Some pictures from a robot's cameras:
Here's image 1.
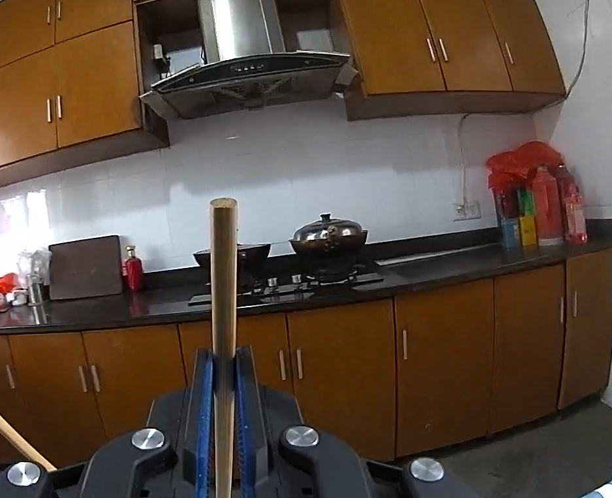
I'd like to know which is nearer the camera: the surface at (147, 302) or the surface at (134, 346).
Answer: the surface at (134, 346)
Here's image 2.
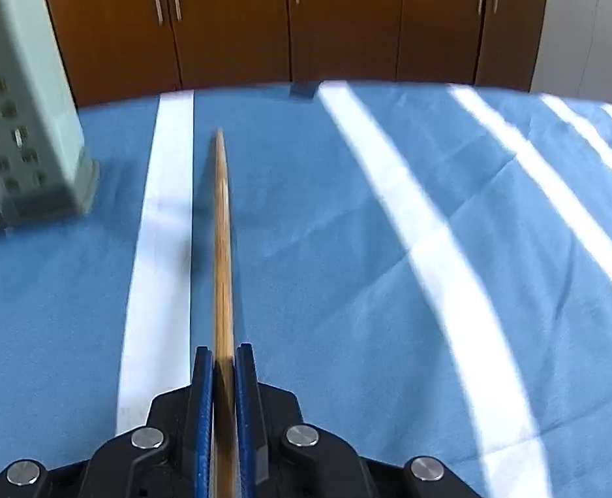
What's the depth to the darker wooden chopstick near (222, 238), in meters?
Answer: 0.17 meters
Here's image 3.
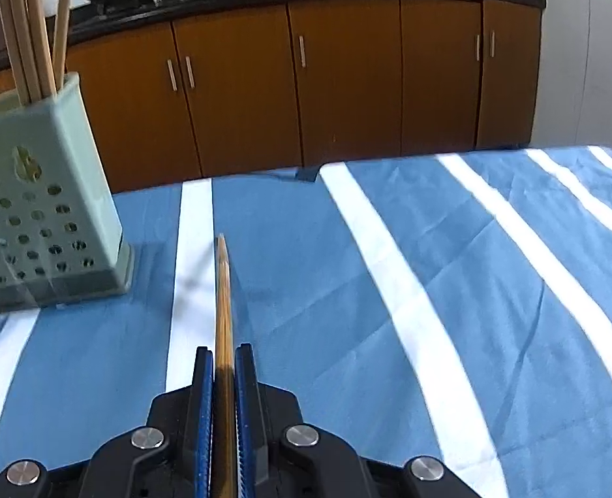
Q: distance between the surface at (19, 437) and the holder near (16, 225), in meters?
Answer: 0.13 meters
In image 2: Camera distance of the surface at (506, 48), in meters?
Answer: 1.39 meters
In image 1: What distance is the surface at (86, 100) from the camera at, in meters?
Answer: 1.43 meters
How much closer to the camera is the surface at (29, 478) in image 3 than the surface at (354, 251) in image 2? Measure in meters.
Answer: 0.14 meters
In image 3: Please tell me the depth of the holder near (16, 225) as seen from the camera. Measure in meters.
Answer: 0.20 meters
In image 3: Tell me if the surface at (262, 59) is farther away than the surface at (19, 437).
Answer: yes
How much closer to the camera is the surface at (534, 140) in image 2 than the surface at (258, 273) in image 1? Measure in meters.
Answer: 1.29 meters
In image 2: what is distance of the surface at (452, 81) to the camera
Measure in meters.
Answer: 1.46 meters
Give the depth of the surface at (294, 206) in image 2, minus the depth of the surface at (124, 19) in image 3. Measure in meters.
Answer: -0.80 meters
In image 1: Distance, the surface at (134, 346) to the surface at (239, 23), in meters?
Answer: 1.37 meters
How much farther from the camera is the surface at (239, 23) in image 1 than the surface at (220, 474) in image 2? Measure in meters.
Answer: 1.43 meters
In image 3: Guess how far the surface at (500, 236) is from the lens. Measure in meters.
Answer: 0.29 meters
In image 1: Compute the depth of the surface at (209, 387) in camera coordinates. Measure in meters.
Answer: 0.10 meters
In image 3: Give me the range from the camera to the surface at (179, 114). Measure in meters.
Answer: 1.25 meters
